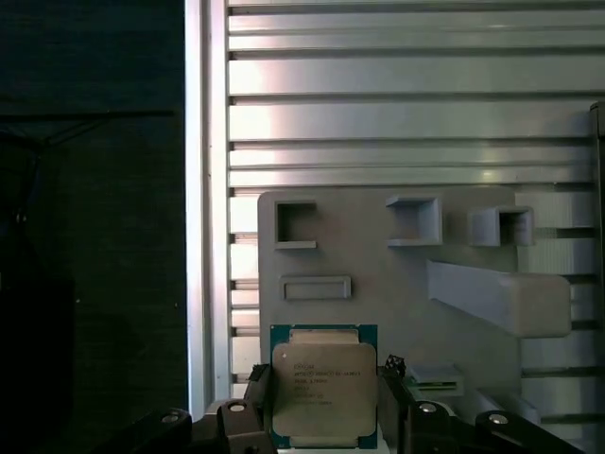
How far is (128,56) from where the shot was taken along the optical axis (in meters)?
1.170

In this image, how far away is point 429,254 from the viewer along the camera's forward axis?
31.3cm

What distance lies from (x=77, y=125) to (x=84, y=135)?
0.110 m

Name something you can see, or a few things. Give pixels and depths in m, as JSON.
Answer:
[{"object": "cpu", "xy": [323, 388], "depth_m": 0.152}]

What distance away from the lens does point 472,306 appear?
0.232m

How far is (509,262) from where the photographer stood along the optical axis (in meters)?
0.314

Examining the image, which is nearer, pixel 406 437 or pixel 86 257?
pixel 406 437

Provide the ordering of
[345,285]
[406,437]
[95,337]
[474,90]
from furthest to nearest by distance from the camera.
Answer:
[95,337] → [474,90] → [345,285] → [406,437]

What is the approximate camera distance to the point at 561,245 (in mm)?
319

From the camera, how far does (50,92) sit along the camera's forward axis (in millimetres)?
1178

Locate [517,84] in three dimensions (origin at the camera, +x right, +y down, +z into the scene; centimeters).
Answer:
(18.7, -12.8, 32.1)

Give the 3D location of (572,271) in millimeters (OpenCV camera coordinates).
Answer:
(233, 34, 318)

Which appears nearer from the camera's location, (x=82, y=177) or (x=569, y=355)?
(x=569, y=355)

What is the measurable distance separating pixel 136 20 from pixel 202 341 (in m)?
1.224

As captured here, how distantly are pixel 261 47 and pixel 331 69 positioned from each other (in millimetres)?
64

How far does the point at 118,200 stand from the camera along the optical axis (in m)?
1.160

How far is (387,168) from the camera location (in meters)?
0.322

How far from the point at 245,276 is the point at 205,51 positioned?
199 mm
